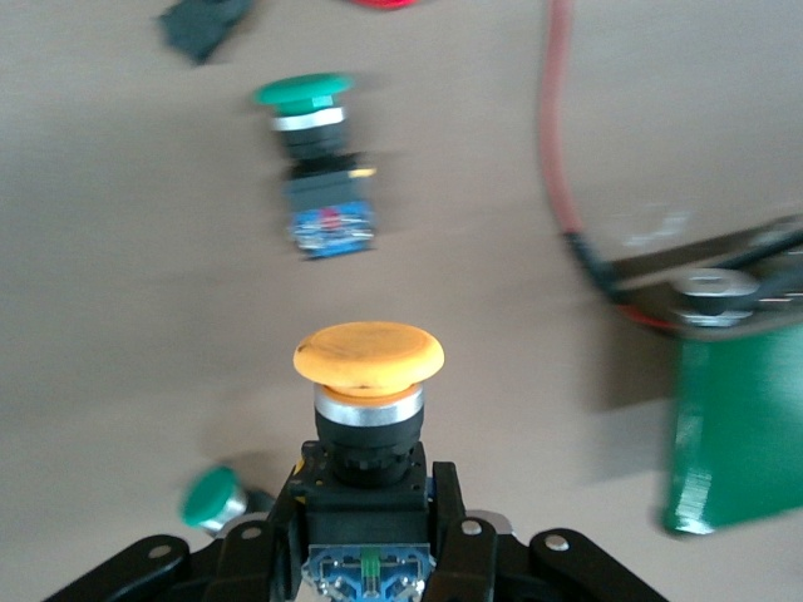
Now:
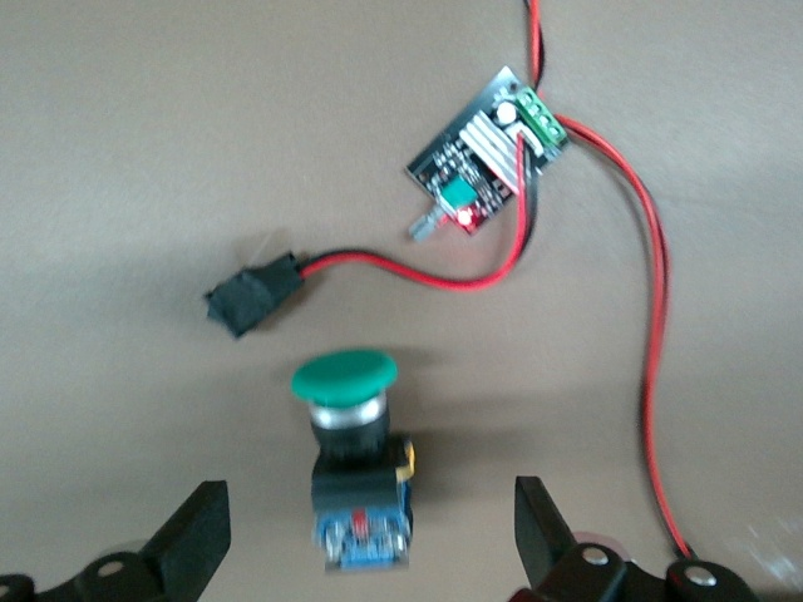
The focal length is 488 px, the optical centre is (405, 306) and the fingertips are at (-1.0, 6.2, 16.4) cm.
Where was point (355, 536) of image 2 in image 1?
[326, 228]
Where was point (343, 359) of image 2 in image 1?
[297, 79]
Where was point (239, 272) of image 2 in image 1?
out of view
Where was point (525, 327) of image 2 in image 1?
[447, 48]
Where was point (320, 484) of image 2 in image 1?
[291, 186]
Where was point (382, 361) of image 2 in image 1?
[331, 79]
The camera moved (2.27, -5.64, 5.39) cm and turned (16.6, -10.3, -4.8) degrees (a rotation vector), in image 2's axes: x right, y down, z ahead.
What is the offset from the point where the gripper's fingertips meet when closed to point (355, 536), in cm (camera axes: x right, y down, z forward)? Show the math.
Same point in image 1: (326, 228)
Lens distortion: small
Without the rotation = (326, 228) rotated by (-16.6, 10.3, 4.8) degrees = (416, 368)
Disparity in y = 368 - 536 = -168 px
Pixels from centre = 368 - 306 = 62 px
Depth = (focal length · move down - pixels from centre · move ahead) / disparity = (488 · (-5.64) - 62 · 5.39) / (-168) = (-2752.32 - 334.18) / (-168) = -3086.5 / (-168) = 18.4 cm
Right of the camera = (x - centre x) · depth / focal length = (355 - 405) · 18.4 / 488 = -1.9 cm
Down from the camera = (y - centre y) · depth / focal length = (536 - 306) · 18.4 / 488 = 8.7 cm
Offset = (right, down, depth) - fingertips = (-1.9, 8.7, 18.4) - (-1.0, 6.2, 16.4) = (-0.9, 2.5, 2.0) cm
Between the fingers? no
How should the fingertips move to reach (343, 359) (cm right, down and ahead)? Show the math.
Same point in image 1: (297, 79)
Lens distortion: small
Without the rotation = (297, 79) rotated by (-16.6, 10.3, 4.8) degrees = (404, 233)
Disparity in y = 233 - 359 = -126 px
Pixels from centre = 233 - 306 = -73 px
Depth = (focal length · move down - pixels from centre · move ahead) / disparity = (488 · (-5.64) - (-73) · 5.39) / (-126) = (-2752.32 - (-393.47)) / (-126) = -2358.85 / (-126) = 18.7 cm
Right of the camera = (x - centre x) · depth / focal length = (343 - 405) · 18.7 / 488 = -2.4 cm
Down from the camera = (y - centre y) · depth / focal length = (359 - 306) · 18.7 / 488 = 2.0 cm
Offset = (right, down, depth) - fingertips = (-2.4, 2.0, 18.7) - (-1.0, 6.2, 16.4) = (-1.4, -4.2, 2.3) cm
Between the fingers? no
